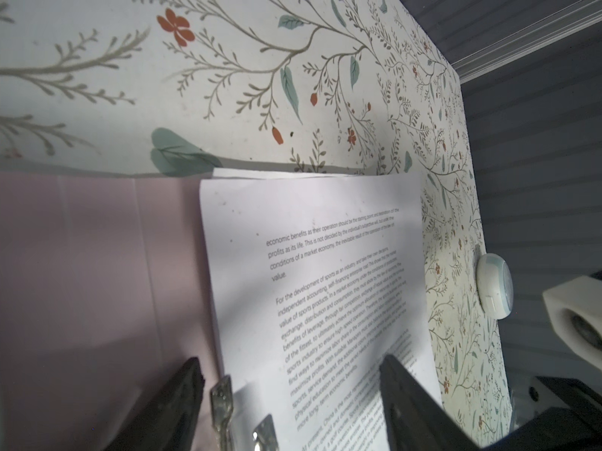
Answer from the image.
What is the direct line distance between the surface at <16, 262> and the surface at <368, 386>?
Answer: 8 in.
Let me know the depth of the surface at <154, 30>.
Answer: 4 in.
What is the distance between the camera and the surface at <379, 65>?
Answer: 11 in.
